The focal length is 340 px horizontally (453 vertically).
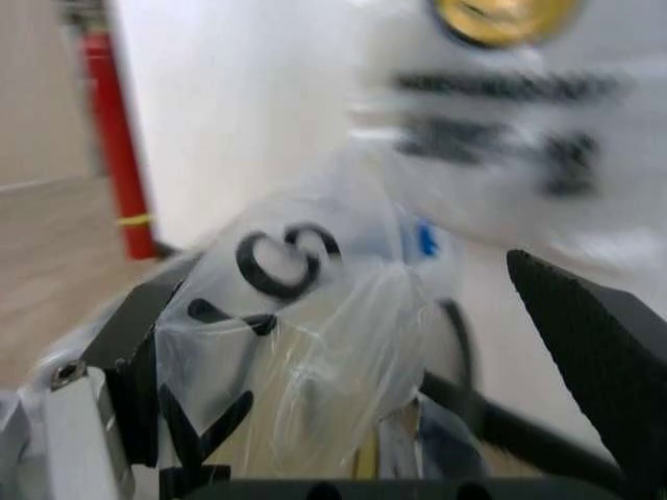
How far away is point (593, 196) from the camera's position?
0.31 metres

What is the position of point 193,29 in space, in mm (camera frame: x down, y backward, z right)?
(-285, -578, -232)

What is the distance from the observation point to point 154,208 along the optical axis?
830 mm

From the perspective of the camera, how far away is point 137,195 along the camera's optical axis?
871 millimetres

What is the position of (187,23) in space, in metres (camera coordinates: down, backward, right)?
(-0.296, -0.582, -0.245)

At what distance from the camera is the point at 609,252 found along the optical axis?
0.32m

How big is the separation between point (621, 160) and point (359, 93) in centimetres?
25.9

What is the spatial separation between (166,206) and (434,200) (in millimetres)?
644

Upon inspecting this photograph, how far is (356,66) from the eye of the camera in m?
0.40

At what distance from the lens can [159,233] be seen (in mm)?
848

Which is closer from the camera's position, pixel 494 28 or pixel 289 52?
pixel 494 28

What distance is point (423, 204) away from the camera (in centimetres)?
40.2

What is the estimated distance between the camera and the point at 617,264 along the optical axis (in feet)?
1.04

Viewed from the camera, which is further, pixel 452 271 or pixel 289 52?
pixel 289 52

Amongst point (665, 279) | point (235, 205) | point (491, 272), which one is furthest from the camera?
point (235, 205)

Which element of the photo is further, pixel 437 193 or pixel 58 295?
pixel 58 295

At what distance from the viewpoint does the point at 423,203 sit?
40.2 centimetres

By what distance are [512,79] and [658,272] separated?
18.8 cm

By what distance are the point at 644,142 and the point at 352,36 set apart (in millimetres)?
285

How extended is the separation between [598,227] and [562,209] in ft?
0.11

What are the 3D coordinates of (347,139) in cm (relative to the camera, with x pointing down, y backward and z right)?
(-10.7, -43.0, 2.3)

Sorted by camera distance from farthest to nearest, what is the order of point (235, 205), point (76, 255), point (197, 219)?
point (76, 255) > point (197, 219) > point (235, 205)

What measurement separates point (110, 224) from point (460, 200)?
1.19 meters
